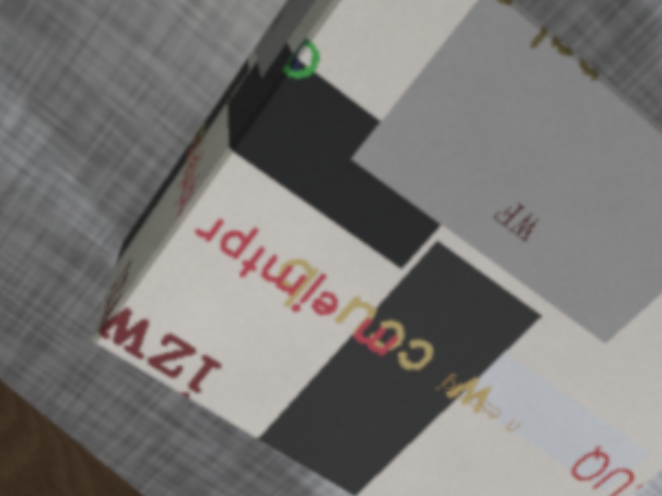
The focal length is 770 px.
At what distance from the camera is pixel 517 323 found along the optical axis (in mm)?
128

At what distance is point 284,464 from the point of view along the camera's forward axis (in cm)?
19.0

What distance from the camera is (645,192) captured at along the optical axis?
12.3cm

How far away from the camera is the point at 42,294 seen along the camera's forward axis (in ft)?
0.540

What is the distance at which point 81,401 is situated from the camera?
176 mm

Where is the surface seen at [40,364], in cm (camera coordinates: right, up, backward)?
(-6.8, -2.7, -17.1)

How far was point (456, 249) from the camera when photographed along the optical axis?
0.401ft

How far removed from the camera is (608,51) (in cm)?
16.2

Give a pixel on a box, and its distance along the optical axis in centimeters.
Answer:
[456, 262], 12.3 centimeters

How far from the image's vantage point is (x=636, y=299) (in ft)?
0.424
